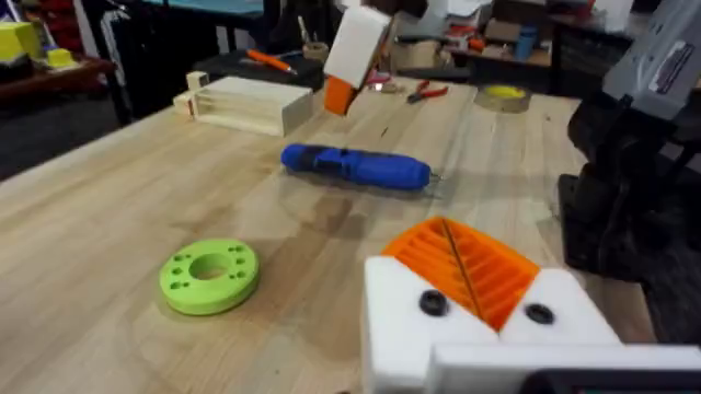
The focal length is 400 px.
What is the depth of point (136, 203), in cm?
49.9
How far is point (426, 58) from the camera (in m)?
1.519
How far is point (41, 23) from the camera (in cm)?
146.7
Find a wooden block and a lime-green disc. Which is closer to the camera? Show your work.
Wooden block: pixel (254, 105), depth: about 68.3 cm
Lime-green disc: pixel (210, 271), depth: about 39.3 cm
Compare the depths: 39.3 < 68.3
Closer: lime-green disc
